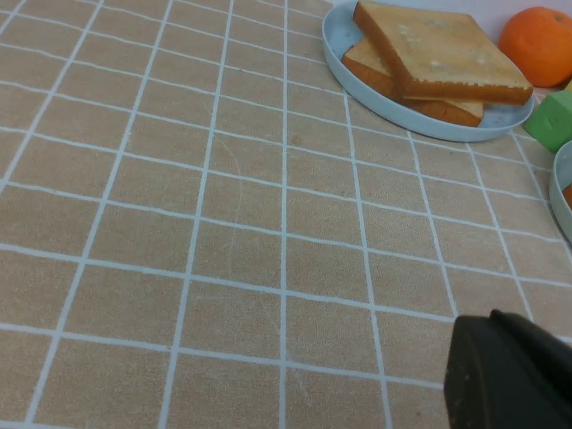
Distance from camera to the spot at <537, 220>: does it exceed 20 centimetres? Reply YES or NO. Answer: YES
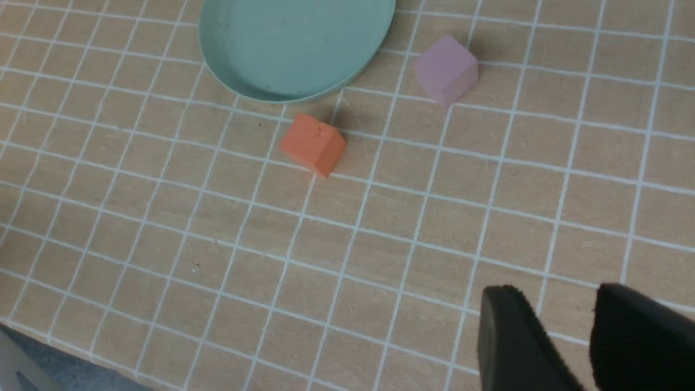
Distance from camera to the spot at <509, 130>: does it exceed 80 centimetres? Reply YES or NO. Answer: NO
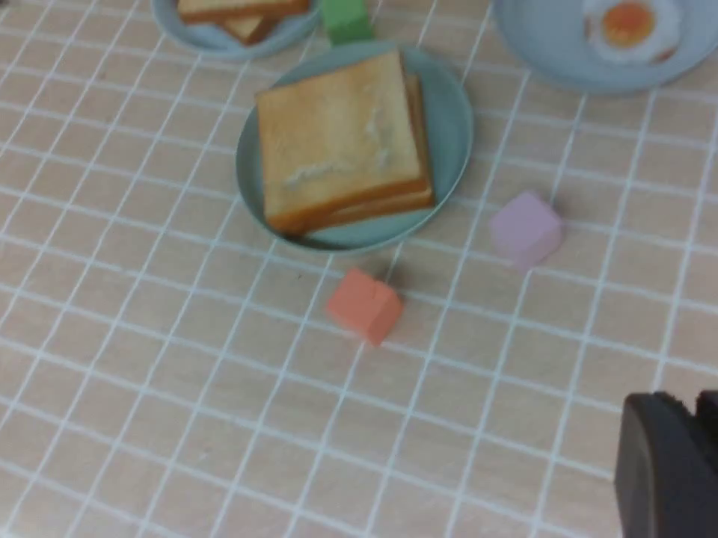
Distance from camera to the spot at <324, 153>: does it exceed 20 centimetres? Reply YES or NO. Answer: YES
